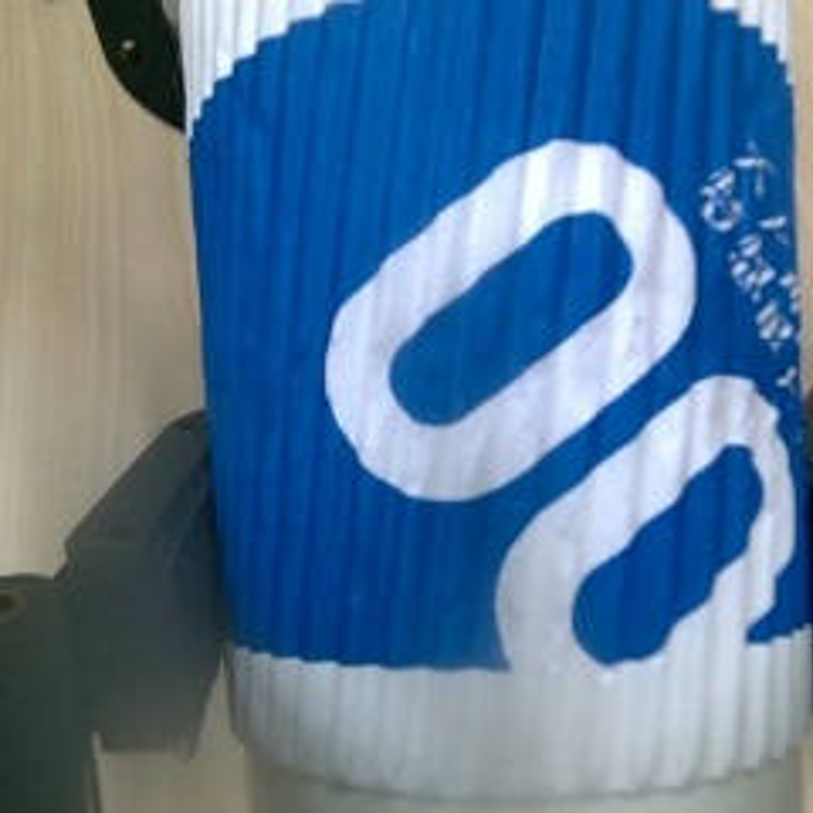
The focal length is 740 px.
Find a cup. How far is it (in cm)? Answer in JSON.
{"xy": [492, 171], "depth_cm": 5.6}
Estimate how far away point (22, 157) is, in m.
0.233
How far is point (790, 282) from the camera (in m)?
0.063
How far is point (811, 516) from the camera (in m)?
0.075
